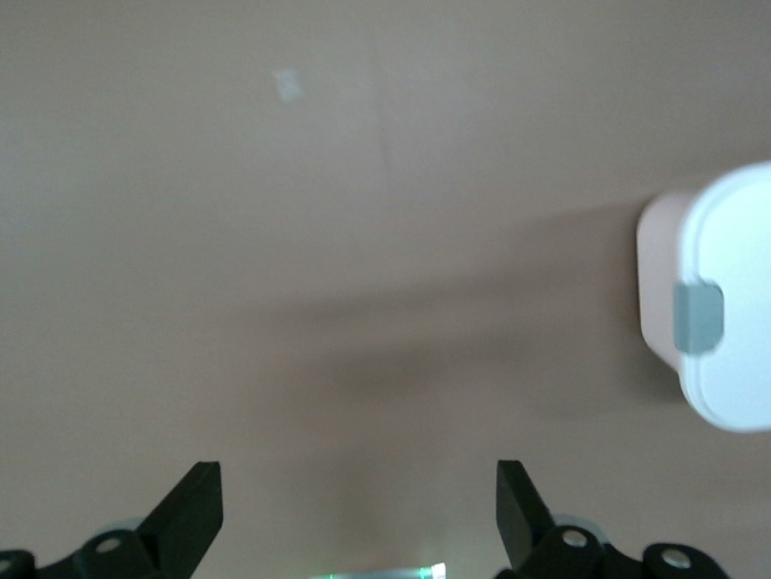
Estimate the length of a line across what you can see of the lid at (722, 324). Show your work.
Real span ≈ 22.5 cm
Endpoints: (722, 179), (722, 427)
Apparent span = 427 - 179 = 248 px
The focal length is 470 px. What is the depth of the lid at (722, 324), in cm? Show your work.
Distance = focal length · real span / apparent span = 470 · 22.5 / 248 = 42.6 cm
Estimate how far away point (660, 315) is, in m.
0.471
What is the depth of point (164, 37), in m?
0.488
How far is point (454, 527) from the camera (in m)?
0.622
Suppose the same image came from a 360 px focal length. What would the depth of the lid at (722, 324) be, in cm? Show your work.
Distance = focal length · real span / apparent span = 360 · 22.5 / 248 = 32.7 cm
